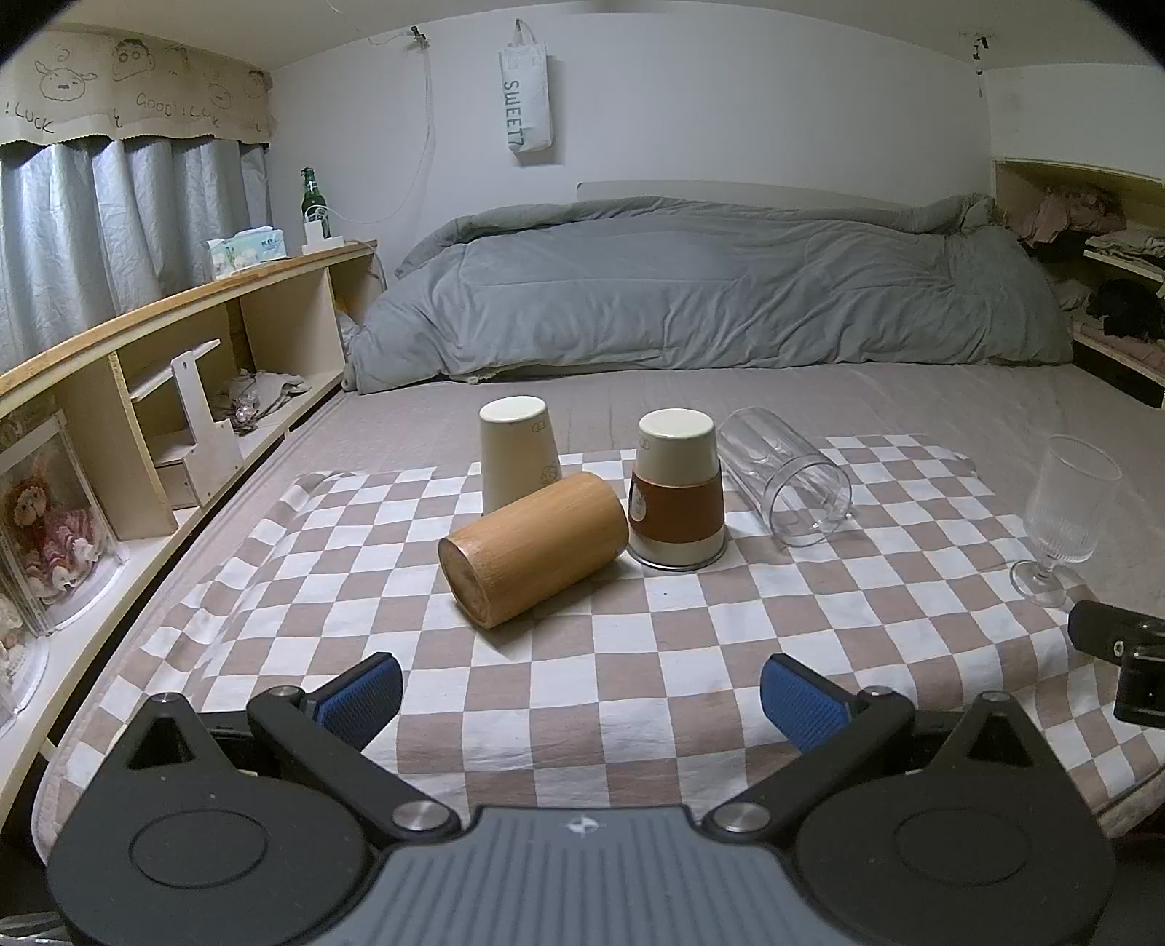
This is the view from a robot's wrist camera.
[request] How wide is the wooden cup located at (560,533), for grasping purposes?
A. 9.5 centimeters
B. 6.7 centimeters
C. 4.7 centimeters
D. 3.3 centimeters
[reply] B. 6.7 centimeters
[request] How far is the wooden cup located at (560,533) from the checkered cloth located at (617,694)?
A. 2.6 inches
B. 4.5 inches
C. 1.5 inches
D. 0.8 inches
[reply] B. 4.5 inches
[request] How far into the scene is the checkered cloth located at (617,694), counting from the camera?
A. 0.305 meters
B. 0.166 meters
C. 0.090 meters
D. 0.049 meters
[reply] A. 0.305 meters
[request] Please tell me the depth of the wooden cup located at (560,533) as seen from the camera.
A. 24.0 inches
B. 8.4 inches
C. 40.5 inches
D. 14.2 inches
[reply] D. 14.2 inches
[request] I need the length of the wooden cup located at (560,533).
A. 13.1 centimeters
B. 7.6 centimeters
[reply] A. 13.1 centimeters
